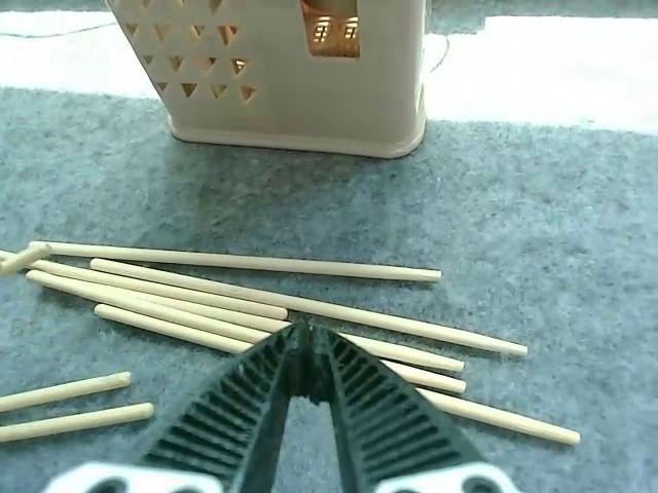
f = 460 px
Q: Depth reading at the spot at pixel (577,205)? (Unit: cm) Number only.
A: 21.3
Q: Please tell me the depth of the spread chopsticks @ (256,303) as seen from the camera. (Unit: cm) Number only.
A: 19.7
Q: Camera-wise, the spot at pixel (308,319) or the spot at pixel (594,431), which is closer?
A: spot at pixel (594,431)
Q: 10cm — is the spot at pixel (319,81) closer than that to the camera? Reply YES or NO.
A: NO
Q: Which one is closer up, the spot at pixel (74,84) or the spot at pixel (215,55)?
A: spot at pixel (215,55)
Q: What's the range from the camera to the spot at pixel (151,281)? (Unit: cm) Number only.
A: 20.7
